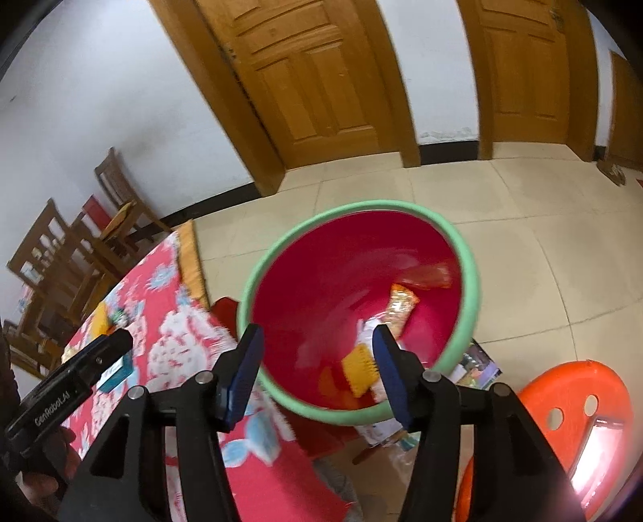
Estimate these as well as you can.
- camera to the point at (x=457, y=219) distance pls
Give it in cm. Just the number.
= 89.2
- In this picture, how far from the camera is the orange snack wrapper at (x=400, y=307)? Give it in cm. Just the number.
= 40.9
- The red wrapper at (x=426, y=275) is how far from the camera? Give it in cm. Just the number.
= 33.2
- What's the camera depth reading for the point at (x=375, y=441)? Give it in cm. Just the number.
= 32.4
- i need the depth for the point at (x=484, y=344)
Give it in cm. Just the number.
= 58.4
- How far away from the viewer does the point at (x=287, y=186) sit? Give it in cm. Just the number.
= 151.6
